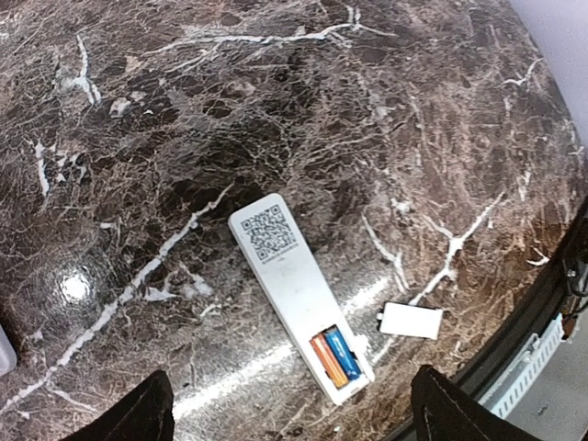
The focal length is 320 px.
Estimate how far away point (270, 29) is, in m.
0.22
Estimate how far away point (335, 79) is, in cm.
23.5
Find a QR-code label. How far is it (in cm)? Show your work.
Location: (272, 239)
Opposite edges: (259, 213), (280, 255)
Span in the image = sqrt((280 - 259)^2 + (255 - 213)^2) = 47 px
True span: about 2.8 cm
Depth = focal length * true span / span in the image = 320 * 2.8 / 47 = 19.1 cm
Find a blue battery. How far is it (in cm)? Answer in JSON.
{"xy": [337, 344], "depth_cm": 19.5}
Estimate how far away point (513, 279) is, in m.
0.27
